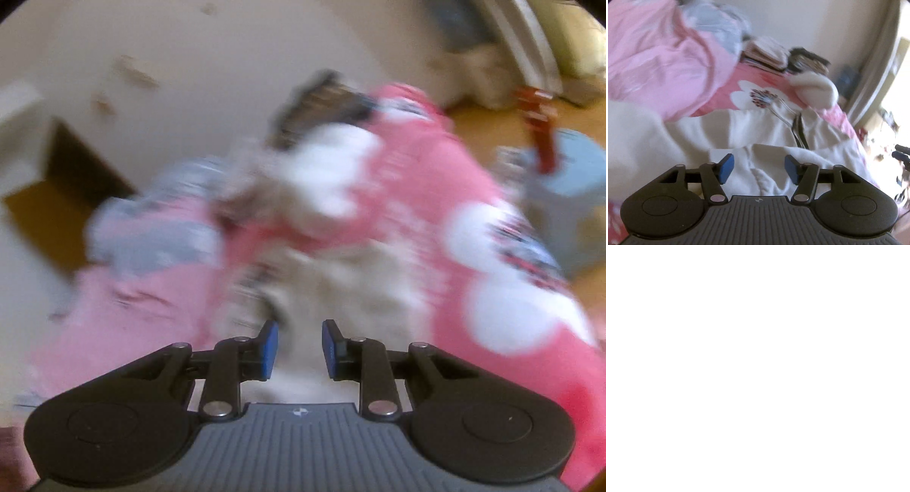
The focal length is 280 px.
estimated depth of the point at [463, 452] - 3.9 cm
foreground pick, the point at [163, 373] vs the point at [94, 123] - The point at [163, 373]
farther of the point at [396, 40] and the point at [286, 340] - The point at [396, 40]
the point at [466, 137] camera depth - 115.7 cm
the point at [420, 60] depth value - 117.5 cm
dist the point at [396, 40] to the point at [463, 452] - 169.7 cm
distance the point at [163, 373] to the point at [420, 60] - 173.3 cm
